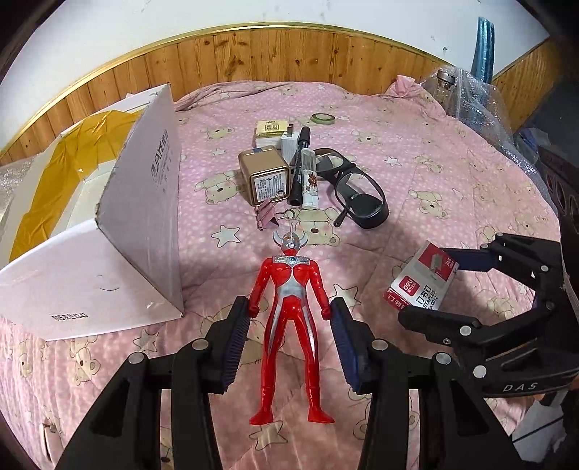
[request] depth check: the spot at pixel (106, 269) vs the white tube, which is farther
If it isn't there, say "absent".
[reply] white tube
[request] The spot at pixel (421, 199) to the pink binder clip at (266, 217), how far, in millimetres? Just the number. If it isn't there, say "absent".
[reply] 210
[request] Answer this for the image: the spot at pixel (463, 307) closer to the camera than the spot at pixel (404, 310)?
[reply] no
[request] Point to a pink bear-print quilt, then give the depth in millimetres. If it isn't there, say "absent".
[reply] (415, 173), 301 mm
[request] Looking at this photo, what's the depth of the open white cardboard box, in millimetres? Just the number. If it isn't there, say "absent".
[reply] 133
[request] What's the z-distance of the spot at pixel (108, 264) from the camera, in millimetres? Just the number.
[reply] 87
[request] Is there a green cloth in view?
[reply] no
